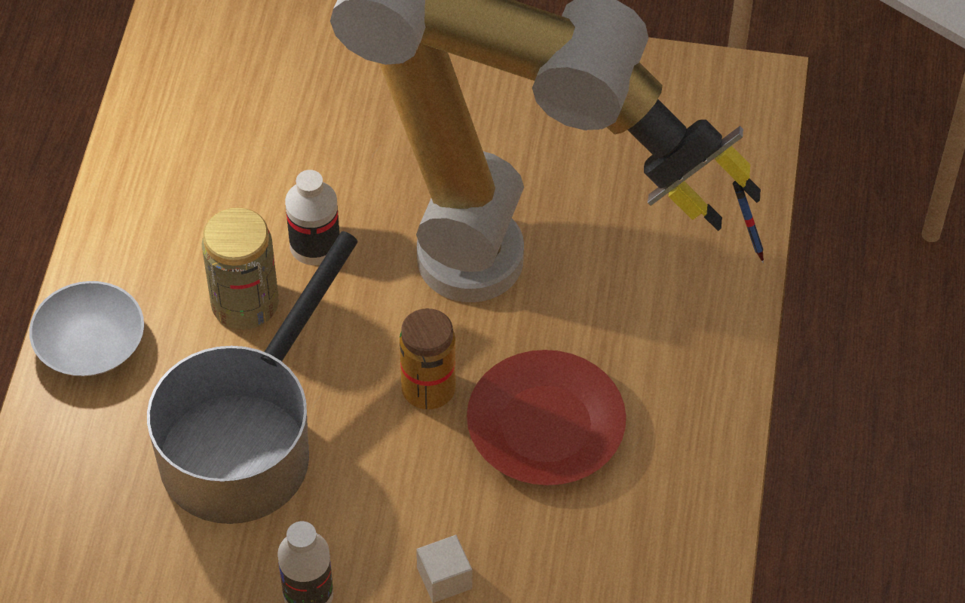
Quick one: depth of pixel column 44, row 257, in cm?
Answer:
354cm
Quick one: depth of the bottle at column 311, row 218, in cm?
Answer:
266cm
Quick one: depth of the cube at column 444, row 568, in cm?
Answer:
246cm
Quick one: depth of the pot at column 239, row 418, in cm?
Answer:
261cm
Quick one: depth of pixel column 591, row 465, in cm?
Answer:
256cm
